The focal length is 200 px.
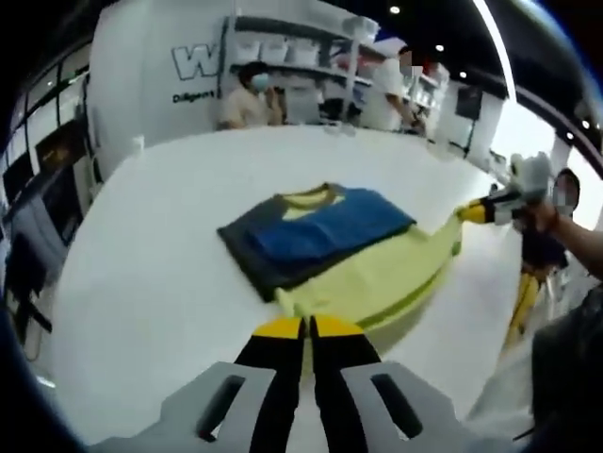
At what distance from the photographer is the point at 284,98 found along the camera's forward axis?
1.813 m

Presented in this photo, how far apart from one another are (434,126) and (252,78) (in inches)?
165.29

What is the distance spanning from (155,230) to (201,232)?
9.9 cm

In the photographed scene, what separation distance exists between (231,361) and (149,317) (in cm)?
12.3

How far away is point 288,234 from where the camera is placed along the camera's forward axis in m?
0.311

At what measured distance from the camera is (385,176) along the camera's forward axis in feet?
1.904

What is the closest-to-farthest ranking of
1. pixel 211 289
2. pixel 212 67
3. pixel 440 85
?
1. pixel 211 289
2. pixel 212 67
3. pixel 440 85

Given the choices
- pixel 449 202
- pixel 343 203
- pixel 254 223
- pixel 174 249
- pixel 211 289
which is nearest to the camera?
pixel 211 289

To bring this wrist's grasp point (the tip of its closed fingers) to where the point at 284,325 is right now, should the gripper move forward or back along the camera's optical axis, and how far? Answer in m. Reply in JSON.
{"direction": "back", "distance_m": 0.027}

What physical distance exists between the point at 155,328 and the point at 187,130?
2496 millimetres

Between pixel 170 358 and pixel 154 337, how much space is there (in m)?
0.034

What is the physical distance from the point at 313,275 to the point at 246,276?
8.9cm

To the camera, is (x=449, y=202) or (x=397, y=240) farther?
(x=449, y=202)

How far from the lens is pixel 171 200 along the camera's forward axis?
36.5cm

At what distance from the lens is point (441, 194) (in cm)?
55.5

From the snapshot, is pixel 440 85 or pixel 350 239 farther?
pixel 440 85

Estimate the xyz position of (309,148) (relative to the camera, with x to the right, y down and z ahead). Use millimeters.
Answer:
(14, -285, 695)

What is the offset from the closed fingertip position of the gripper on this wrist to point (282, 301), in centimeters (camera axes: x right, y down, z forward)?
(-2.5, 3.7, 9.8)

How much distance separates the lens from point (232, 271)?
256mm

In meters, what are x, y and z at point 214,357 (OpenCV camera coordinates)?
(-0.096, 0.138, 0.163)

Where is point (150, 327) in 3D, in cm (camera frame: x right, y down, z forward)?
(-18.9, 12.3, 16.5)

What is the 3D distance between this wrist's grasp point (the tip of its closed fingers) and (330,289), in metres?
0.133

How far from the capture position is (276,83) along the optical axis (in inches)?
83.11

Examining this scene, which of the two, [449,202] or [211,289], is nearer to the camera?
[211,289]

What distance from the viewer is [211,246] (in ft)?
0.931

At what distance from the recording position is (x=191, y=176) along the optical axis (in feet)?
1.495

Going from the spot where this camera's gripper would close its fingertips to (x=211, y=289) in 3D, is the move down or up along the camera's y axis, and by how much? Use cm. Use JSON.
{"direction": "down", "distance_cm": 2.9}
